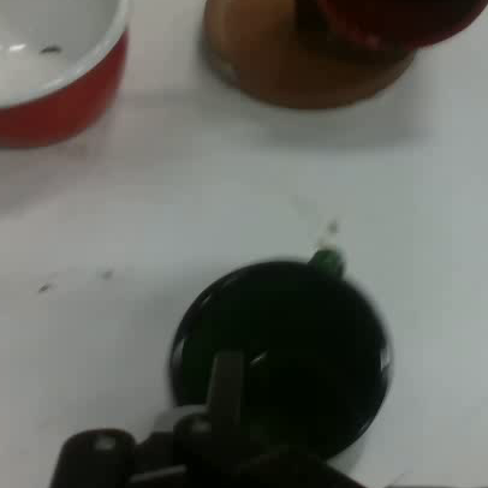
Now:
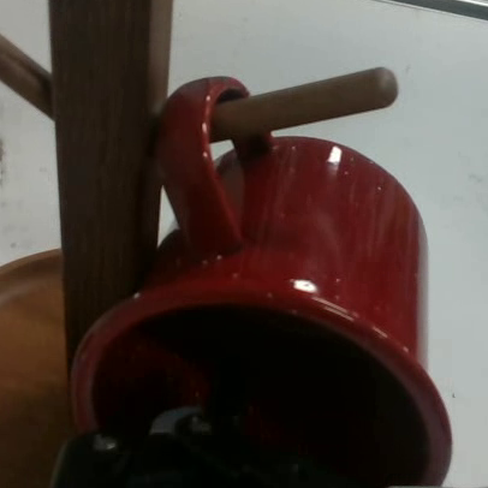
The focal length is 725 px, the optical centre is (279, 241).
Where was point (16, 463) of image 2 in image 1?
[277, 53]
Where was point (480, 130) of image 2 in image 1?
out of view
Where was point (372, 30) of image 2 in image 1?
out of view
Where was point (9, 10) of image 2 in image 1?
out of view
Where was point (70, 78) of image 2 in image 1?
out of view
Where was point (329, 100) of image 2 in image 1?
out of view
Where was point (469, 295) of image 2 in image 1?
out of view
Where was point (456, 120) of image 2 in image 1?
out of view
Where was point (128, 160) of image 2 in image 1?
out of view
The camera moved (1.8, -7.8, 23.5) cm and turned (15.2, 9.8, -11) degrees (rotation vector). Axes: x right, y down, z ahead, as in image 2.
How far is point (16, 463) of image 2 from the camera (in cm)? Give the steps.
Match in image 1: (277, 53)
Lens distortion: small
Corrected for the turn = (277, 53) rotated by (-15.2, -9.8, 11) degrees = (171, 239)
Parallax in y = 239 - 463 = -224 px
Pixels from centre = 239 - 241 = -2 px
Depth = (focal length * move down - pixels from centre * move ahead) / parallax = (725 * (-7.8) - (-2) * 23.5) / (-224) = (-5655 - (-47)) / (-224) = -5608 / (-224) = 25.0 cm
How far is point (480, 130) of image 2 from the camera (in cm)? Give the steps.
Match in image 1: out of view, so can't triangulate
Depth by eye ≈ 49.5 cm
